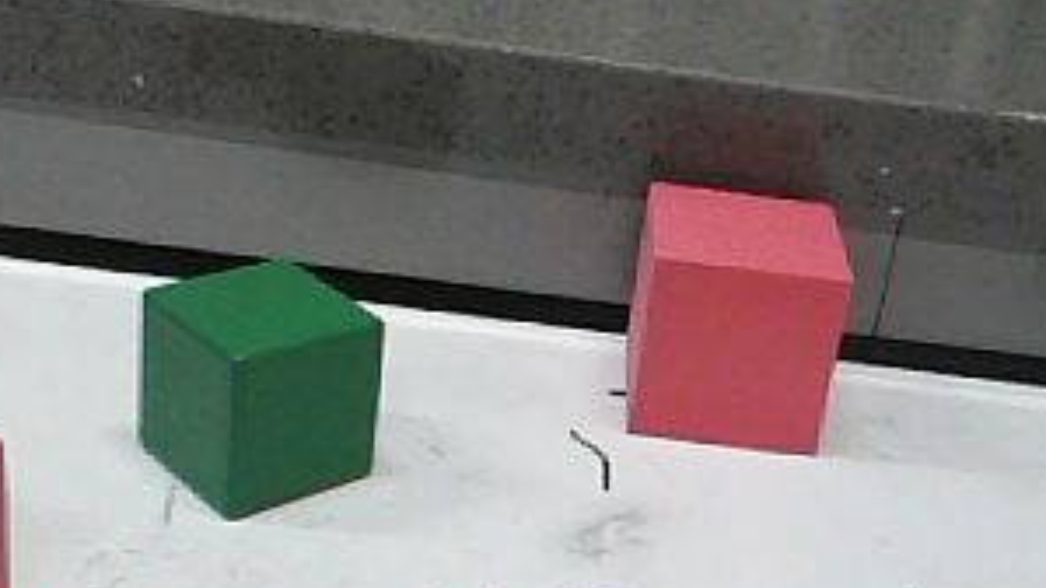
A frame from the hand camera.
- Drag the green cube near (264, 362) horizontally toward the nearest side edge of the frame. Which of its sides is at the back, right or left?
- right
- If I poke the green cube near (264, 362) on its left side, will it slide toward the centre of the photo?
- yes
